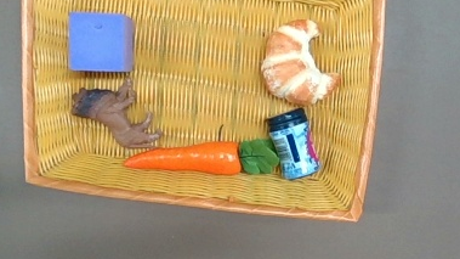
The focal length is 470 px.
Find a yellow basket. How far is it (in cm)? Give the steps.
Location: (206, 3)
Endpoints: (23, 54), (379, 95)
Apparent size = √((379 - 23)² + (95 - 54)²) = 358 px
Physical size ≈ 38.8 cm
Depth = focal length × physical size / apparent size = 470 × 38.8 / 358 = 50.9 cm
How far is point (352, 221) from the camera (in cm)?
54.3
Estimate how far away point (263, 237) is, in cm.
59.7
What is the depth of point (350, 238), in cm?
59.9
